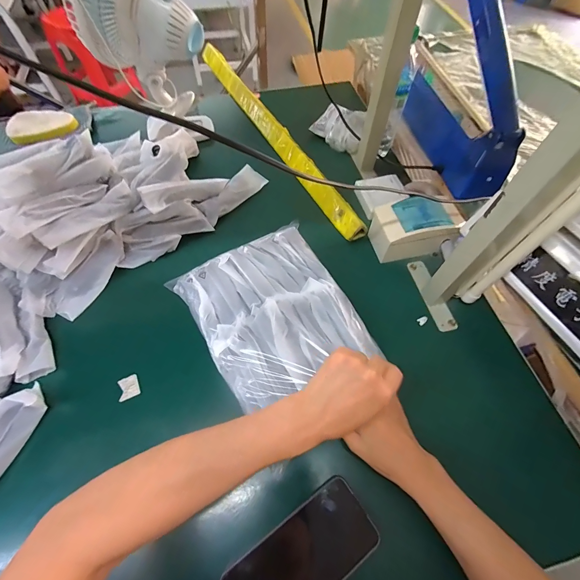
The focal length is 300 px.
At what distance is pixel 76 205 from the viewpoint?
469 millimetres

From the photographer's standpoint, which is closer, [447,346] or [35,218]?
[35,218]

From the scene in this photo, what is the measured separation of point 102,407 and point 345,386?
76.8 centimetres

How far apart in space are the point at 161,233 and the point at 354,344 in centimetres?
37.2

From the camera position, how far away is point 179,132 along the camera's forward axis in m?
0.634

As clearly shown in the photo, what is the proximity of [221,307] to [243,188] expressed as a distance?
0.922ft

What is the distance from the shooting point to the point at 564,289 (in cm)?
36.2

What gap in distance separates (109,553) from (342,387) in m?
0.213

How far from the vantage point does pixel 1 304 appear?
1.348 feet

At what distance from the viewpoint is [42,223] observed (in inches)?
17.30

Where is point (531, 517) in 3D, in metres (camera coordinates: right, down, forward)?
(0.376, 0.354, 0.464)

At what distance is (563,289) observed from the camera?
0.363 meters

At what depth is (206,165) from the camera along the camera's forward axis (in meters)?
0.668

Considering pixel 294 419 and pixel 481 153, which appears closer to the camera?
pixel 294 419

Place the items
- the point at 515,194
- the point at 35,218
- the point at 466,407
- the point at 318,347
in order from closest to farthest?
the point at 515,194 → the point at 318,347 → the point at 35,218 → the point at 466,407

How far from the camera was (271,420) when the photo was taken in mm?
268

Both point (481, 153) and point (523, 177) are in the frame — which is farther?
point (481, 153)

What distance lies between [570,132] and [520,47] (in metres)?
0.907

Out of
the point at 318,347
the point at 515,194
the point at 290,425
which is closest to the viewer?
the point at 290,425

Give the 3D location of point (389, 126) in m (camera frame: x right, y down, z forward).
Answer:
(0.211, -0.347, 0.635)

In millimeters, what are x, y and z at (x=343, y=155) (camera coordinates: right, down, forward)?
(121, -303, 674)

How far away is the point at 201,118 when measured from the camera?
70.8cm

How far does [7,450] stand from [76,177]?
0.392m
